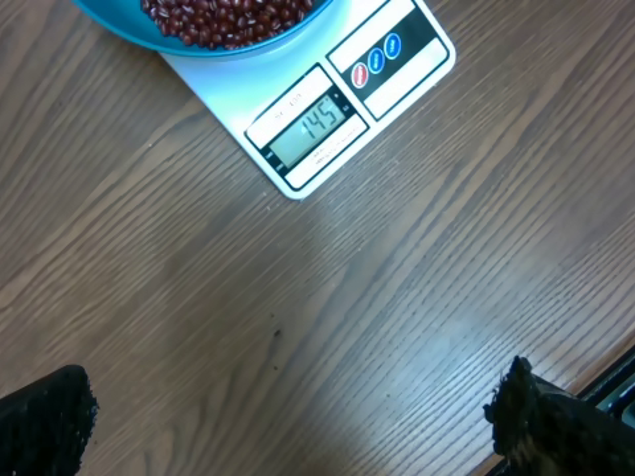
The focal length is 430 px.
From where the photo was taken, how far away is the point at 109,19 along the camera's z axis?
204mm

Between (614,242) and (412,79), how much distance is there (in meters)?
0.20

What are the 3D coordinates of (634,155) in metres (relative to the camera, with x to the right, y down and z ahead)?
(0.236, -0.062, 0.326)

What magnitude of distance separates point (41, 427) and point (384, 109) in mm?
267

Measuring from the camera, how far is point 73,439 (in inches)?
3.41

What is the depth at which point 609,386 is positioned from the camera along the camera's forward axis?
0.34 m

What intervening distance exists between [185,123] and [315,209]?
0.11 meters

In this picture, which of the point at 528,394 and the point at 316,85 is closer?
the point at 528,394

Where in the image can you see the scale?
(315, 128)

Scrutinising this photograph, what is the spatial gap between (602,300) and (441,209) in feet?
0.49

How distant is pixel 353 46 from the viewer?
283 mm

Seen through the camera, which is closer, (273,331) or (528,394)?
(528,394)

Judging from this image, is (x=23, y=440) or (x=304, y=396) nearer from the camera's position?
(x=23, y=440)

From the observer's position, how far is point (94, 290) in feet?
1.02

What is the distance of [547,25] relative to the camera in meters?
0.31

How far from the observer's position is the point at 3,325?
1.010ft

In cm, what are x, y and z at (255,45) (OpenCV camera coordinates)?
(-3.5, -10.8, 23.9)

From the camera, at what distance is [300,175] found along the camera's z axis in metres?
0.29
